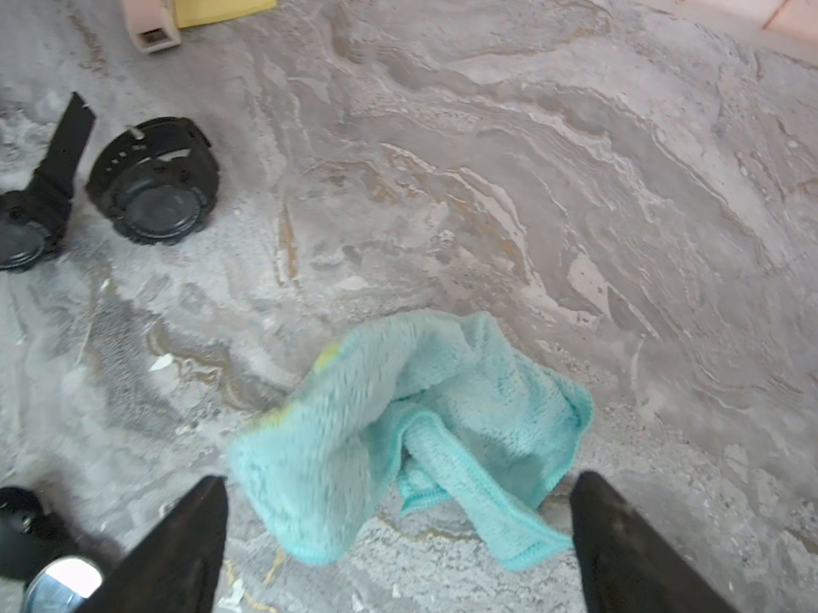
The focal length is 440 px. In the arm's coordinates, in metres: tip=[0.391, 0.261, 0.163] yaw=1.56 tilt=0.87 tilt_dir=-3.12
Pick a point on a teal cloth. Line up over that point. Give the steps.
Teal cloth: at (411, 406)
Spot straight below the gripper: (422, 474)
Error right in the image ≈ -0.005 m
Error up in the image ≈ 0.028 m
Image right, in the arm's axes = (cos(yaw), sin(yaw)) = (cos(1.56), sin(1.56)) = (0.011, 1.000)
Image up, in the arm's axes = (-sin(yaw), cos(yaw)) = (-1.000, 0.011)
Move = error right · image right + error up · image up = -0.005 · (0.011, 1.000) + 0.028 · (-1.000, 0.011) = (-0.028, -0.005) m
Goal = tip + move = (0.391, 0.261) + (-0.028, -0.005) = (0.363, 0.256) m
Distance to move = √((-0.028)² + (-0.005)²) = 0.028 m
Lined up before moving (within 0.02 m)? 0.028 ≥ 0.02, so no
